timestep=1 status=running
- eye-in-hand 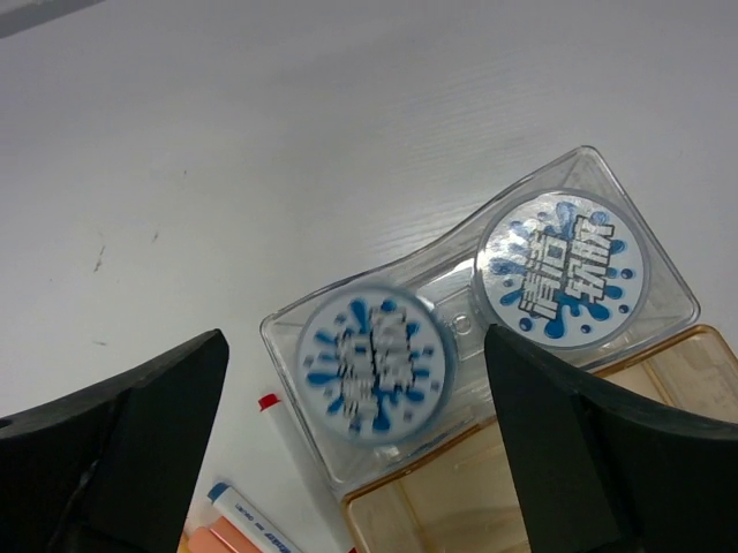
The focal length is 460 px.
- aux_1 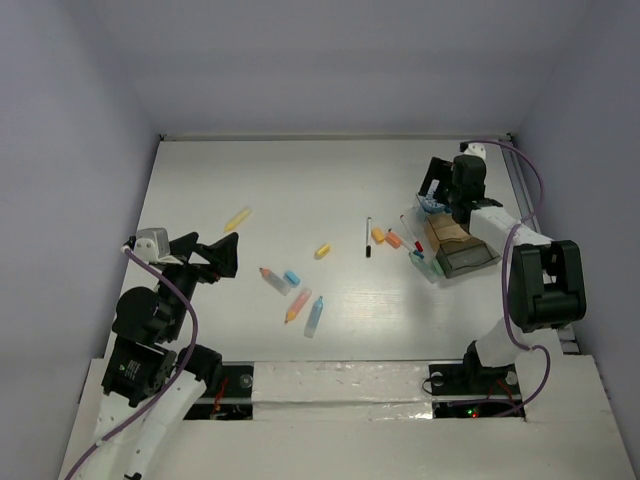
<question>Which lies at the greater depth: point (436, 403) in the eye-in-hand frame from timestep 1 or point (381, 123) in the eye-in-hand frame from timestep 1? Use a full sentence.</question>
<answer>Of point (436, 403) in the eye-in-hand frame from timestep 1 and point (381, 123) in the eye-in-hand frame from timestep 1, the more distant from the viewpoint is point (381, 123) in the eye-in-hand frame from timestep 1.</answer>
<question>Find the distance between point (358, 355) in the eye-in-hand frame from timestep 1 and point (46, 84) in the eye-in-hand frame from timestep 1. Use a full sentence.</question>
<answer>The straight-line distance between point (358, 355) in the eye-in-hand frame from timestep 1 and point (46, 84) in the eye-in-hand frame from timestep 1 is 32.1 centimetres.</answer>
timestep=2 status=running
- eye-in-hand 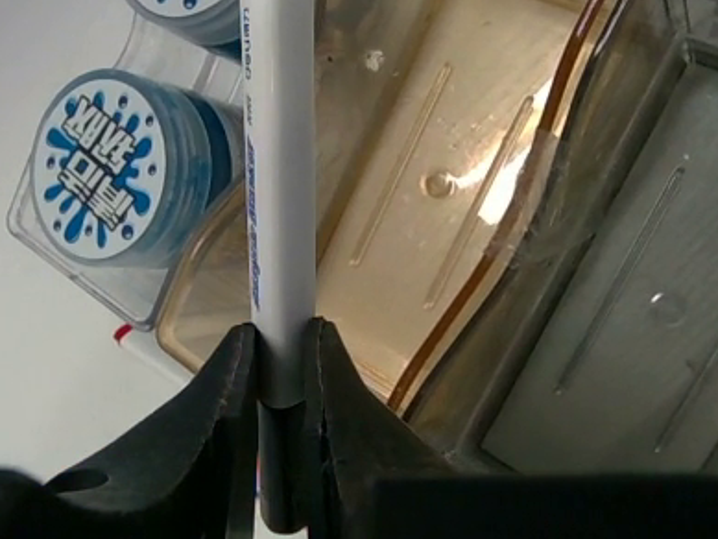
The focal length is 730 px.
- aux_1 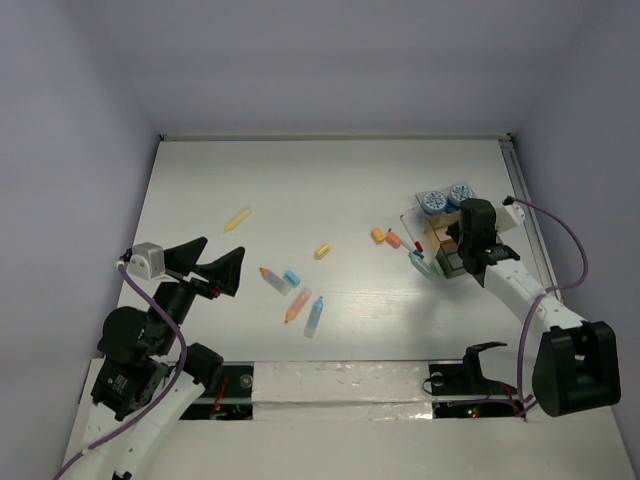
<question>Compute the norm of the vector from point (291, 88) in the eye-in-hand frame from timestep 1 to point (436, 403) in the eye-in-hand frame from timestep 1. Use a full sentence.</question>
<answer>distance from point (291, 88) in the eye-in-hand frame from timestep 1 to point (436, 403) in the eye-in-hand frame from timestep 1 is roughly 21.7 centimetres</answer>
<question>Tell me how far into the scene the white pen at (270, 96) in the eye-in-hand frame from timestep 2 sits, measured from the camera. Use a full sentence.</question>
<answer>Seen from the camera, the white pen at (270, 96) in the eye-in-hand frame from timestep 2 lies at a depth of 12.4 centimetres.</answer>
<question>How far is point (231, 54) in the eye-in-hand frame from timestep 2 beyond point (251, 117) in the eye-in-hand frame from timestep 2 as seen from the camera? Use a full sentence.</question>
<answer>The depth of point (231, 54) in the eye-in-hand frame from timestep 2 exceeds that of point (251, 117) in the eye-in-hand frame from timestep 2 by 11.3 centimetres.</answer>
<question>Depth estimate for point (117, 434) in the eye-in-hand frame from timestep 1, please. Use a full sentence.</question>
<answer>Along the camera's viewing axis, point (117, 434) in the eye-in-hand frame from timestep 1 is 8.6 centimetres out.</answer>
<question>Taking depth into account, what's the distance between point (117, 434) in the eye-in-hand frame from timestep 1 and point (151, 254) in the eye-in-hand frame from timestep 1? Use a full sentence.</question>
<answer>distance from point (117, 434) in the eye-in-hand frame from timestep 1 to point (151, 254) in the eye-in-hand frame from timestep 1 is roughly 22.8 centimetres</answer>
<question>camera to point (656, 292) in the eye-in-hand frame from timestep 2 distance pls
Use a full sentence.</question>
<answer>Point (656, 292) in the eye-in-hand frame from timestep 2 has a depth from the camera of 22.4 centimetres.</answer>
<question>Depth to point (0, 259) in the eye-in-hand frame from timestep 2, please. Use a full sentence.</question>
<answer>Looking through the camera, point (0, 259) in the eye-in-hand frame from timestep 2 is about 35.4 centimetres away.</answer>
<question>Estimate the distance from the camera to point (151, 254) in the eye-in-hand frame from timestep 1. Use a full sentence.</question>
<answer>Along the camera's viewing axis, point (151, 254) in the eye-in-hand frame from timestep 1 is 29.0 centimetres out.</answer>
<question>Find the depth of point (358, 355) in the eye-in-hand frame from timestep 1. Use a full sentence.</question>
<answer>Point (358, 355) in the eye-in-hand frame from timestep 1 lies at roughly 18.3 centimetres from the camera.</answer>
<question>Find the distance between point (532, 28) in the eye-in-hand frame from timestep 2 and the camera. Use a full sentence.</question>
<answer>Seen from the camera, point (532, 28) in the eye-in-hand frame from timestep 2 lies at a depth of 24.1 centimetres.</answer>
